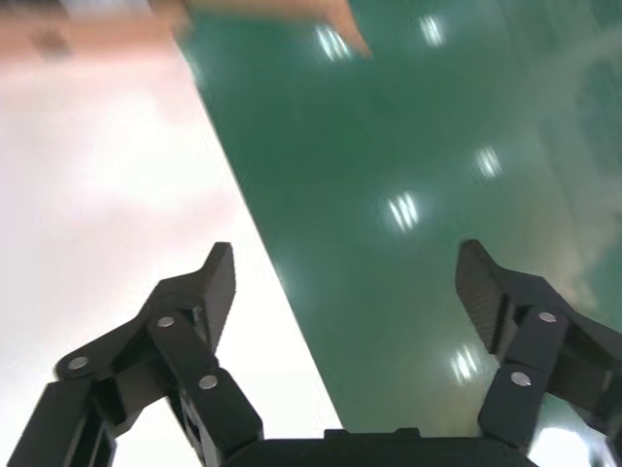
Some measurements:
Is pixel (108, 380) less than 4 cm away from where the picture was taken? No
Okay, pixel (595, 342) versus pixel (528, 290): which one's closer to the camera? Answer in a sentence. Pixel (595, 342) is closer to the camera.
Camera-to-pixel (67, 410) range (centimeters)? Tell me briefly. Around 8.2 cm.
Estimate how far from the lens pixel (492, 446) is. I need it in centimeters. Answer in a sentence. That's 6.8 cm.
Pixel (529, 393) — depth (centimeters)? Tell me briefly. 7.8 cm or so.
